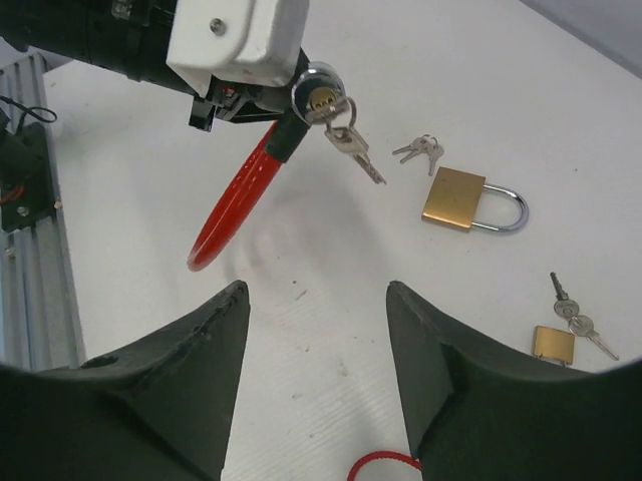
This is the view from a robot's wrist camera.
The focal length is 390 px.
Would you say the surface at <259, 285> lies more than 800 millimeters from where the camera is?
No
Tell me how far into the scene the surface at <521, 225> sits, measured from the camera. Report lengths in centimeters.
The camera is 38.7 centimeters from the surface at <521, 225>.
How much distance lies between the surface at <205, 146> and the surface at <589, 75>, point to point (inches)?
They're about 19.3 inches apart.
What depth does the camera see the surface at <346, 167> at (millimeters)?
It's about 466 millimeters away.
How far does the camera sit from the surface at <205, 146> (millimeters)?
525 millimeters, roughly.
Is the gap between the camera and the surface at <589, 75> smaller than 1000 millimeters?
Yes
